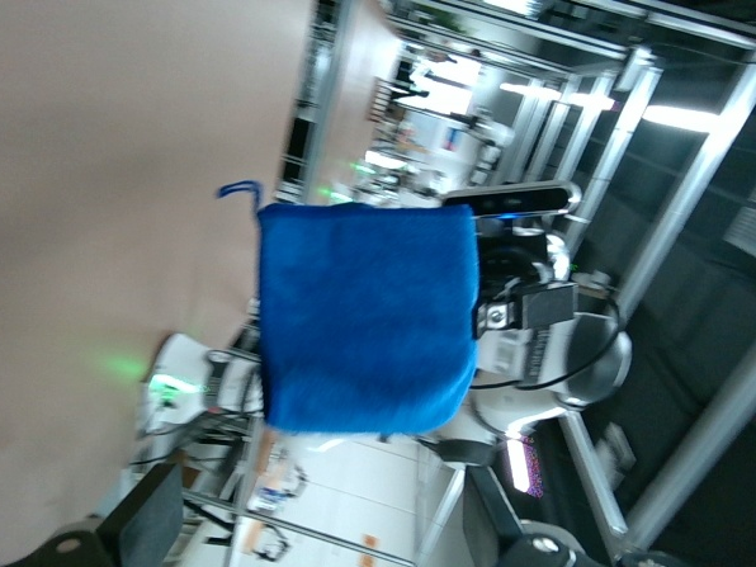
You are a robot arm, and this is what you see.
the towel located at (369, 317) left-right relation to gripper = Right
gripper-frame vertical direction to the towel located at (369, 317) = Up
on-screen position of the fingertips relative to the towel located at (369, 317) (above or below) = Below
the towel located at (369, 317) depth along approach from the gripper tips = 0.045m
